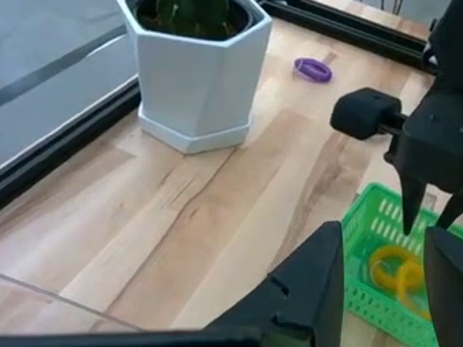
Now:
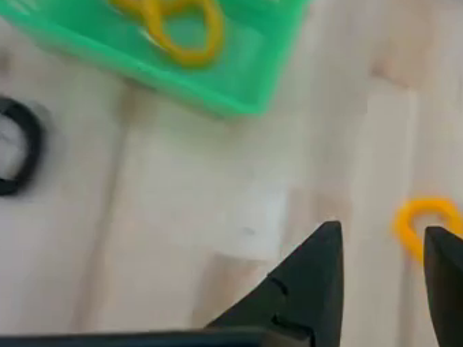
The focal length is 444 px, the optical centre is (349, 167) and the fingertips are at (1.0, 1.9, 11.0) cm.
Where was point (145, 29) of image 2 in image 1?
[396, 298]
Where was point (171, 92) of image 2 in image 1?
[408, 339]
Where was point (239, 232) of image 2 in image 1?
out of view
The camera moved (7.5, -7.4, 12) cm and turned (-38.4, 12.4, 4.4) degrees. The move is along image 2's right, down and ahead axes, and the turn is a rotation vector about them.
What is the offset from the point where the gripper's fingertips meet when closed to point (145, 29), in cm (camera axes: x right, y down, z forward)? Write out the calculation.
Match in image 1: (396, 298)
Lens distortion: small
With the camera's turn undone = (396, 298) rotated by (38.4, -12.4, -4.4) degrees = (294, -13)
Disparity in x = 294 - 145 = 149 px
Pixels from centre = 294 - 349 = -55 px
Depth = (focal length * move right - pixels from centre * move ahead) / disparity = (444 * 7.5 - (-55) * 12) / 149 = (3330 - (-660)) / 149 = 3990 / 149 = 26.8 cm
Right of the camera ~ -12.5 cm
Down from the camera ~ -8.4 cm
Offset = (right, down, depth) - fingertips = (-12.5, -8.4, 26.8) - (1.0, 1.9, 11.0) = (-13.5, -10.3, 15.8) cm
Between the fingers? no
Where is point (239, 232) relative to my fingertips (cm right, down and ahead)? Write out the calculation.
Match in image 1: out of view, so can't triangulate
Estimated depth ~ 26.9 cm
Right of the camera = (x - centre x) * depth / focal length = (239 - 349) * 26.9 / 444 = -6.7 cm
Down from the camera = (y - centre y) * depth / focal length = (232 - 167) * 26.9 / 444 = 3.9 cm
Offset = (right, down, depth) - fingertips = (-6.7, 3.9, 26.9) - (1.0, 1.9, 11.0) = (-7.7, 2.0, 15.9) cm
Between the fingers? no
